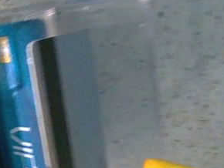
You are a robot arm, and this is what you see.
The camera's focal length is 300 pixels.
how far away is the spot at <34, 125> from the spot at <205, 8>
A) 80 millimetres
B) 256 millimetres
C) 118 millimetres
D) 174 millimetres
C
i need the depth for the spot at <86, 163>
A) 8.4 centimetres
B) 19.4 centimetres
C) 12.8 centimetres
C
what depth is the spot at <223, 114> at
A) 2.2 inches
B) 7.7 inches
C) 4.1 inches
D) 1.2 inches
B
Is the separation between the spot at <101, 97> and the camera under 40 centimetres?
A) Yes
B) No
A
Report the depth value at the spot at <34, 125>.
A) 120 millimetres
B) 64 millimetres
A
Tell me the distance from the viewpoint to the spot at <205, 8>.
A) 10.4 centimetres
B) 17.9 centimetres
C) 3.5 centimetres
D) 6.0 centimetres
B
